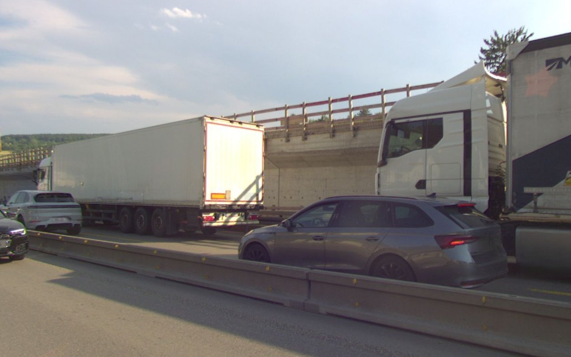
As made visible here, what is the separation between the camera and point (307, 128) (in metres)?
20.5

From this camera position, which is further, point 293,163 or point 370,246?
point 293,163

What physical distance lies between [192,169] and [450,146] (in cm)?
901

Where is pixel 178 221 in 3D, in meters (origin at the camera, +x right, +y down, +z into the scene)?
(-3.72, 1.48, 16.20)

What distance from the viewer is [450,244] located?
17.6 feet

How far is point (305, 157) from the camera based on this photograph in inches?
822

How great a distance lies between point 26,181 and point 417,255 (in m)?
56.2

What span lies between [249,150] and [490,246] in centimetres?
1105

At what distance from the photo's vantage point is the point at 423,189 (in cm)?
894

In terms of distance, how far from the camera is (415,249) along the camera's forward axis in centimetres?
564

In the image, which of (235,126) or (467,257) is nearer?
(467,257)

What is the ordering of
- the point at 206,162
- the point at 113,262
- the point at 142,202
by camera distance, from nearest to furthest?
1. the point at 113,262
2. the point at 206,162
3. the point at 142,202

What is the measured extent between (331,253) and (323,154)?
13721 mm

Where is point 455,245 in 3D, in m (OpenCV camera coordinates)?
(2.04, 0.77, 5.30)

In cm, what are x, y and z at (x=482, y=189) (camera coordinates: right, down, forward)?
(360, 19, 811)

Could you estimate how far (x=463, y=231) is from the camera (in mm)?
5409

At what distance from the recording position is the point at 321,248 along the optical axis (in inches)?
263

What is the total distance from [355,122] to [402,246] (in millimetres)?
13193

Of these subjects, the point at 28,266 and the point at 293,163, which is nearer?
the point at 28,266

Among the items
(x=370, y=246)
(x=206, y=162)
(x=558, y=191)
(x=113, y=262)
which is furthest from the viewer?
(x=206, y=162)

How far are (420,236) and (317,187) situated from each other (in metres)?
15.9

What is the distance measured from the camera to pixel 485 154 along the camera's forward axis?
26.6ft

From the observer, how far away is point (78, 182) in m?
21.8
